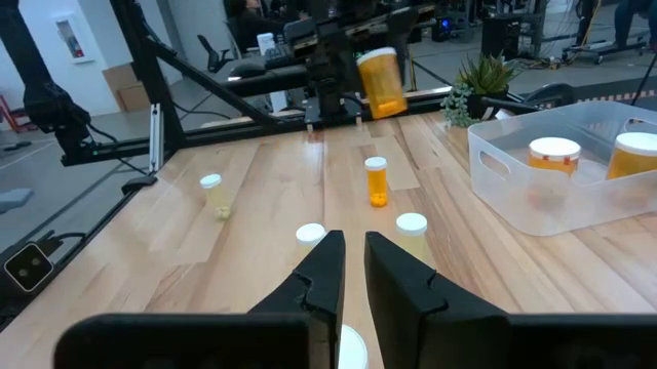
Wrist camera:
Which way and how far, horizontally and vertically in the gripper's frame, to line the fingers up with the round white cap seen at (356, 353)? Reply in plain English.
The in-plane displacement from the gripper axis to the round white cap seen at (356, 353) amounts to 0.5 centimetres to the right and 9.6 centimetres down.
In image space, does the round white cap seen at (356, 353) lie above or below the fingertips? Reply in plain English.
In the image, the round white cap seen at (356, 353) is below the fingertips.
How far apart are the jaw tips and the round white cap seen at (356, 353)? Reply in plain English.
The distance separating the round white cap seen at (356, 353) from the fingertips is 10.6 centimetres.
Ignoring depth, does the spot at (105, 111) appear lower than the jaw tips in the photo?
No.
